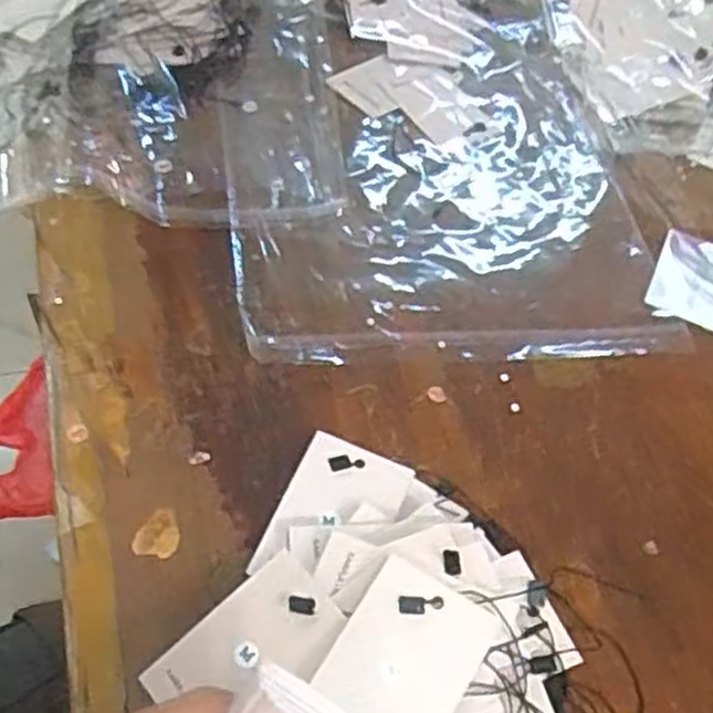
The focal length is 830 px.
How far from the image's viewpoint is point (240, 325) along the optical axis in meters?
0.449

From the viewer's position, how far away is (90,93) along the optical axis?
538 mm

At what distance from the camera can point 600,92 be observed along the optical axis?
0.599 meters

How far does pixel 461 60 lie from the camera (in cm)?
61.5

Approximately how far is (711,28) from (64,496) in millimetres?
554

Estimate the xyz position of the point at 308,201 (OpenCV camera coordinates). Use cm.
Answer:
(-3.1, -9.1, 50.9)

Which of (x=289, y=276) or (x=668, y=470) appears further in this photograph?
(x=289, y=276)

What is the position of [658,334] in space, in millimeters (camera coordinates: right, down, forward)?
(167, -10, 493)

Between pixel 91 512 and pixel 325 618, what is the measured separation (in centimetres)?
12.3

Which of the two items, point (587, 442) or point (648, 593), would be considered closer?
point (648, 593)

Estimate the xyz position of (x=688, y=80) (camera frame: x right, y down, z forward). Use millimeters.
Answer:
(221, -185, 615)

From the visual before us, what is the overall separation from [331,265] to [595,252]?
0.162 metres

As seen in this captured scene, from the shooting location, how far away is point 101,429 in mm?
397

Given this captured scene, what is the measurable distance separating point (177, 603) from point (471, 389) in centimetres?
19.3

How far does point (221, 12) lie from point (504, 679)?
0.473 meters

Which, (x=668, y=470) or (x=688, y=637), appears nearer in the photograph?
(x=688, y=637)

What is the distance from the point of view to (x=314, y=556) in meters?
0.350

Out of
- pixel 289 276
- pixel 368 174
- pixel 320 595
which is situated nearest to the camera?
pixel 320 595

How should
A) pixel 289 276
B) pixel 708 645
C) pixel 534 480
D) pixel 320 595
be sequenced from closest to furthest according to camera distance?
pixel 320 595, pixel 708 645, pixel 534 480, pixel 289 276

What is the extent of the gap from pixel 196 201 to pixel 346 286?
0.345ft

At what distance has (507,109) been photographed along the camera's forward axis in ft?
1.950

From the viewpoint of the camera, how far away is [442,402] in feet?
1.446

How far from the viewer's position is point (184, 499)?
0.381m
